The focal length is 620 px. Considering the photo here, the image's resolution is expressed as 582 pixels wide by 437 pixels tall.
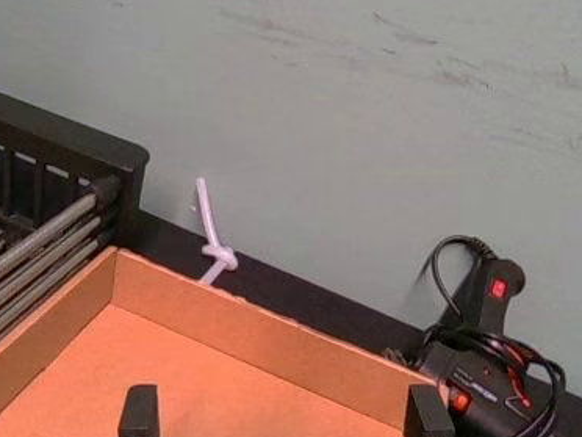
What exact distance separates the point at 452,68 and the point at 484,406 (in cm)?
19.0

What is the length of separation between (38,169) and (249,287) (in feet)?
0.513

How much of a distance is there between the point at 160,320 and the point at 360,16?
0.215m

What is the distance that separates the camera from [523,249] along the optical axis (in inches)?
15.42

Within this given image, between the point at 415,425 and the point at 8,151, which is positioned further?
the point at 8,151

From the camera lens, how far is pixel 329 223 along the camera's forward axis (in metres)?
0.427

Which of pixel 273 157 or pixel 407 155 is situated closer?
pixel 407 155

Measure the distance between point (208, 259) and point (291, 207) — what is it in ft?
0.227

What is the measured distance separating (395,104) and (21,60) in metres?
0.284

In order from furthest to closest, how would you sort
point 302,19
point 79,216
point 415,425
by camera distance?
point 302,19 > point 79,216 > point 415,425

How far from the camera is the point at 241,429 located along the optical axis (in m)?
0.315

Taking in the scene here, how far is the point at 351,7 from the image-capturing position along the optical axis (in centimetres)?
36.6

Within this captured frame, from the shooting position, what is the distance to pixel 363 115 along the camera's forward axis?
1.278 feet

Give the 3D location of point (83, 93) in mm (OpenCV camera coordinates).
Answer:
(-154, -93, 451)

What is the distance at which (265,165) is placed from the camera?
42.5 centimetres

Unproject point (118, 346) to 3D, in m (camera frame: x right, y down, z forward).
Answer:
(-0.097, 0.072, 0.340)

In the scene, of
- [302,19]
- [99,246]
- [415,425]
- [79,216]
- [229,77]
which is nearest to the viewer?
[415,425]

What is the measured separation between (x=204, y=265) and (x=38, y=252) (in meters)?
0.154

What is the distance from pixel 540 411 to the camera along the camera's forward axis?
34.1 centimetres

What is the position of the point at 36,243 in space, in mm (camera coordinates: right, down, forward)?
(-117, 12, 278)

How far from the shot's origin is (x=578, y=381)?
415 mm

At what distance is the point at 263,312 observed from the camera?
1.114ft
